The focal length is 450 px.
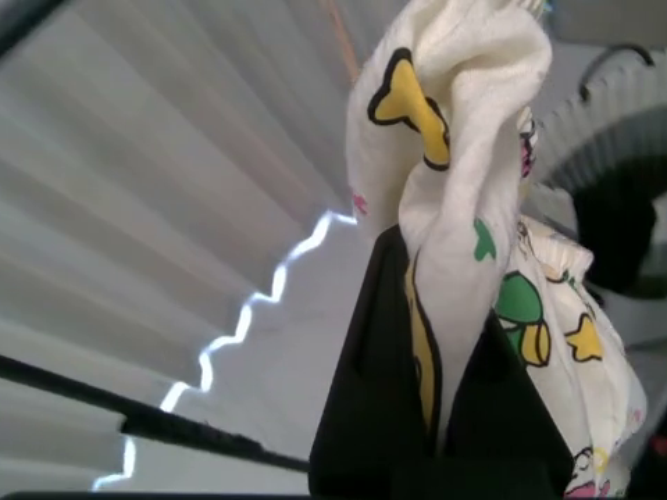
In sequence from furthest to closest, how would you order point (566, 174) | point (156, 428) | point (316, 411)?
point (316, 411), point (566, 174), point (156, 428)

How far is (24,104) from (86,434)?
0.825m

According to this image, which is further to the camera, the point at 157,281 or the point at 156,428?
the point at 157,281

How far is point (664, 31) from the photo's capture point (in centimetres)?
138.7

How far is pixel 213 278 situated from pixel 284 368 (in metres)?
0.372

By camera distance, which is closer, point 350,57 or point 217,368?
point 350,57

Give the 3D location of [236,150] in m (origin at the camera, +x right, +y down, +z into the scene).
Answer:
(-0.228, -0.237, 1.110)

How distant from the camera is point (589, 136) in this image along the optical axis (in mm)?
1019

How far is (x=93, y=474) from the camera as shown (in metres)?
1.265

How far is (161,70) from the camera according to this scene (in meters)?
0.934

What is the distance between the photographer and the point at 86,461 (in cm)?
124.6

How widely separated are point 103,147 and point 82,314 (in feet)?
1.304

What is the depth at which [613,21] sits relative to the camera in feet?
4.851

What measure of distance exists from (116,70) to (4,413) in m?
0.786

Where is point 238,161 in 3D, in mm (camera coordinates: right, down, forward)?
(-228, -213, 1126)

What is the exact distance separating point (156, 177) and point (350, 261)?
25.83 inches

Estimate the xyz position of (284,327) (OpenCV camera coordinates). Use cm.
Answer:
(-15.3, 24.5, 145.5)

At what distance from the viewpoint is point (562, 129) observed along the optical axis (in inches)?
38.19

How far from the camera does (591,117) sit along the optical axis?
0.970 m

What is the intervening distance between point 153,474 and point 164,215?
0.810 meters

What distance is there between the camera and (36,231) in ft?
3.104

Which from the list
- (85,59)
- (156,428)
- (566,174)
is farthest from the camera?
(566,174)
